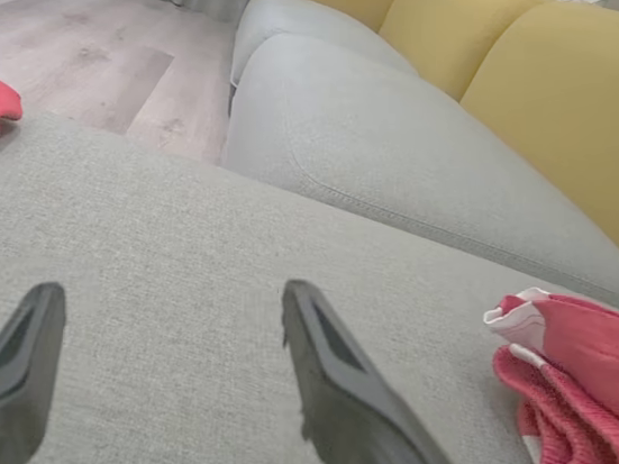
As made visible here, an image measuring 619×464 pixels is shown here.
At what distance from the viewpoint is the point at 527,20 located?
160.5 cm

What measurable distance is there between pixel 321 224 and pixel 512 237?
385 millimetres

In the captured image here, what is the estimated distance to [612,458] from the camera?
26.0cm

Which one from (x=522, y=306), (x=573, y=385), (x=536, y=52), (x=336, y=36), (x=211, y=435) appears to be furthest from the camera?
(x=336, y=36)

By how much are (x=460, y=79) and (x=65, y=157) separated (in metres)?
1.619

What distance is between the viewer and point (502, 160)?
3.515ft

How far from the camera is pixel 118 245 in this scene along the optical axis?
30.6cm

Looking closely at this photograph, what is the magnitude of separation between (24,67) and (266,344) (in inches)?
62.93

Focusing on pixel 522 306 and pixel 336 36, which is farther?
pixel 336 36

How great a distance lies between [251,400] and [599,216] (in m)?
0.970

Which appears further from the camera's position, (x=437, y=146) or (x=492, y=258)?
(x=437, y=146)

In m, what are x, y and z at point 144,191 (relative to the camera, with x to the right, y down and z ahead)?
(-0.116, -0.029, 0.378)

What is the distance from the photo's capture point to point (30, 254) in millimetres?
266

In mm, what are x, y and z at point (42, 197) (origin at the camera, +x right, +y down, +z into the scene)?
(-163, -23, 315)

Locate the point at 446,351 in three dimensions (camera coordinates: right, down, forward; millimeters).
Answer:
(80, 72, 356)

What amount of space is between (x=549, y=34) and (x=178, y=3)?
2.696 meters

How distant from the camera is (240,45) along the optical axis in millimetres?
2037

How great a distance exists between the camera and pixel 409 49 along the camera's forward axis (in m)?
2.281

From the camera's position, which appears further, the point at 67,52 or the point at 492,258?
the point at 67,52

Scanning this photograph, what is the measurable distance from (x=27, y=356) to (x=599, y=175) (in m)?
1.177

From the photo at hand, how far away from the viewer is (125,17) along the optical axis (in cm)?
265.6

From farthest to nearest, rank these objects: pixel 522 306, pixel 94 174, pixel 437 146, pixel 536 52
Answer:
pixel 536 52 > pixel 437 146 > pixel 94 174 > pixel 522 306

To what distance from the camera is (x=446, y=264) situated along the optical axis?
485mm
